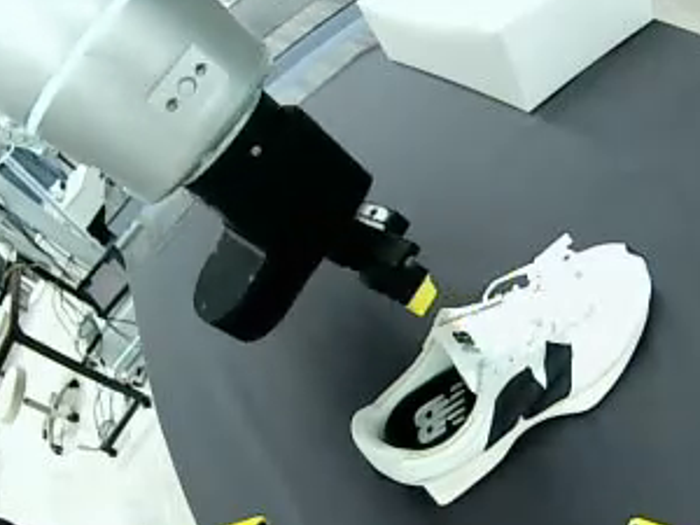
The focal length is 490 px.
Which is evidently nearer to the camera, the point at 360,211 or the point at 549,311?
the point at 360,211

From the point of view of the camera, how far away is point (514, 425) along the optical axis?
354 mm

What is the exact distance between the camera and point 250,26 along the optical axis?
1.619m

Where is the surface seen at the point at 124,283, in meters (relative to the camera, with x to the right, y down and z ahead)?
(-0.945, 0.050, 1.900)

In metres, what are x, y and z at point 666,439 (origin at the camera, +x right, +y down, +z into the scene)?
(0.254, 0.138, 0.317)

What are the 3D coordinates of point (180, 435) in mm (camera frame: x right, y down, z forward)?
(-246, 228, 630)

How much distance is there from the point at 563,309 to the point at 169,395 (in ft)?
1.896

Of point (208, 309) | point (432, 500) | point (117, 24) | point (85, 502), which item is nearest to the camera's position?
point (117, 24)

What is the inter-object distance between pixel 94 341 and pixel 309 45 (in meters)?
1.464

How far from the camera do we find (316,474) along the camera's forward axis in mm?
479

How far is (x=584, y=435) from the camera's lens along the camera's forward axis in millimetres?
358

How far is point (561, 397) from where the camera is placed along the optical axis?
0.356 metres

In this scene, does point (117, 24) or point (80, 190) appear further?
point (80, 190)

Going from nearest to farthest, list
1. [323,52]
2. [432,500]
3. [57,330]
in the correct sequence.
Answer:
[432,500], [323,52], [57,330]

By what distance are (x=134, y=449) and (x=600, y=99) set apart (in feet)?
7.080

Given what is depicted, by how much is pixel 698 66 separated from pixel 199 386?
2.722 ft

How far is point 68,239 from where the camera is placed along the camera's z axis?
78.92 inches

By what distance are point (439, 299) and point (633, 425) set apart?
0.798 feet

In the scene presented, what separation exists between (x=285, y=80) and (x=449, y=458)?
97.6 centimetres

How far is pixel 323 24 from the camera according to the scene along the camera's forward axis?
125.4 cm

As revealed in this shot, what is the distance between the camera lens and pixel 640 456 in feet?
1.056

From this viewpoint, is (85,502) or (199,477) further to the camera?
(85,502)

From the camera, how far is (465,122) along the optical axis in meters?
0.668
